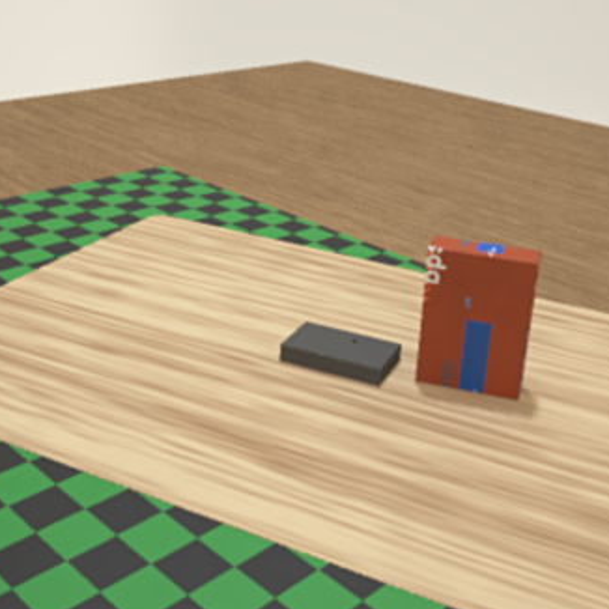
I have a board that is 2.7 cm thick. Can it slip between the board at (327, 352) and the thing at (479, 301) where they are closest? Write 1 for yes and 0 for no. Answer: 0
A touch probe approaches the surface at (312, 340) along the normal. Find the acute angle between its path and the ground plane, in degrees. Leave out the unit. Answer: 89
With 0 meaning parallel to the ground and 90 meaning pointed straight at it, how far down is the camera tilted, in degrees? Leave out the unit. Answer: 25
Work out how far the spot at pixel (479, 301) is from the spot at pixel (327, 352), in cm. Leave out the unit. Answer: 12.0
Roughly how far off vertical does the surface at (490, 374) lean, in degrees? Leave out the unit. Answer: 0
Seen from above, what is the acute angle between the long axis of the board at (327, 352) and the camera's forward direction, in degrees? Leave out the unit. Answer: 66
